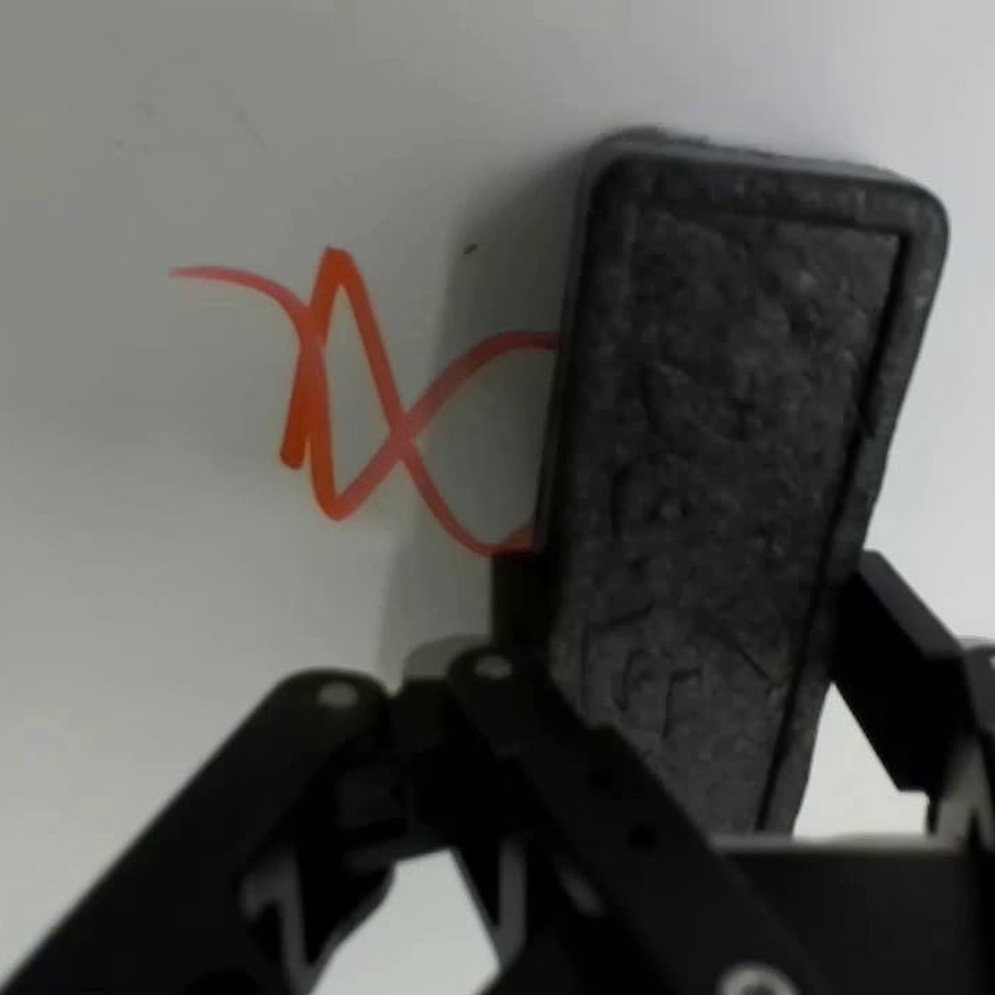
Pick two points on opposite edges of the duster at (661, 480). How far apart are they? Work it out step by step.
True size ≈ 5.2 cm
Edges: (542, 461), (871, 514)
Size in pixels = √((871 - 542)² + (514 - 461)²) = 333 px
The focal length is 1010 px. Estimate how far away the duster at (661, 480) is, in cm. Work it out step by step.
Depth = focal length × true size / size in pixels = 1010 × 5.2 / 333 = 15.8 cm
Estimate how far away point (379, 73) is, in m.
0.174
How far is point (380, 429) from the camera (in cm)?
20.2
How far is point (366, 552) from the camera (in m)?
0.214
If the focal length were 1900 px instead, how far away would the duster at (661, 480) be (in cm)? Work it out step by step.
Depth = focal length × true size / size in pixels = 1900 × 5.2 / 333 = 29.7 cm
